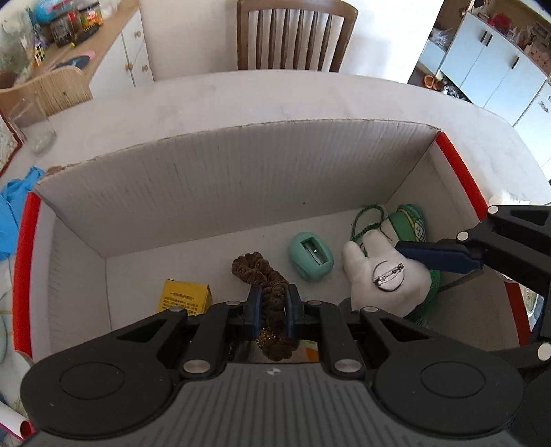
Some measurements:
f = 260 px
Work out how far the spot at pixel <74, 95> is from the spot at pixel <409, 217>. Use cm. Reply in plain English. The distance of the spot at pixel <74, 95> from the spot at pixel <409, 217> is about 48.6 centimetres.
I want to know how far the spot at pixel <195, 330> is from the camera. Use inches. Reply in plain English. In this image, the depth of the spot at pixel <195, 330> is roughly 3.5 inches.
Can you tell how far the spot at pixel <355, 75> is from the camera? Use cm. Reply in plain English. The depth of the spot at pixel <355, 75> is 36.5 centimetres.
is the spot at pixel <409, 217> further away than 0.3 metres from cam No.
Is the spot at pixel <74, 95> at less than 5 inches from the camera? No.
